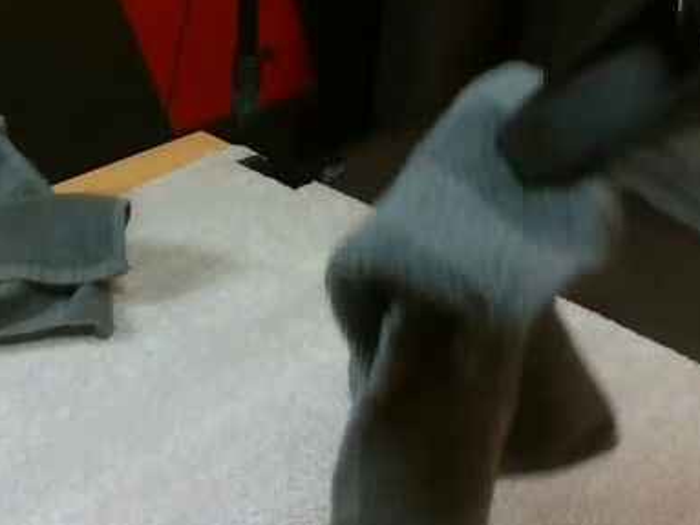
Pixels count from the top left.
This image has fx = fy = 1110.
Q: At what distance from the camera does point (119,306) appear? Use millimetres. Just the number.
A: 638
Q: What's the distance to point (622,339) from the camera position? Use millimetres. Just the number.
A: 669
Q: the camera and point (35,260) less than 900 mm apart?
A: yes
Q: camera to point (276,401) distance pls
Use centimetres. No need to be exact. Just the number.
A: 59
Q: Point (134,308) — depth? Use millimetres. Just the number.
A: 638
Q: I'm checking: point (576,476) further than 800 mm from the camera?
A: no
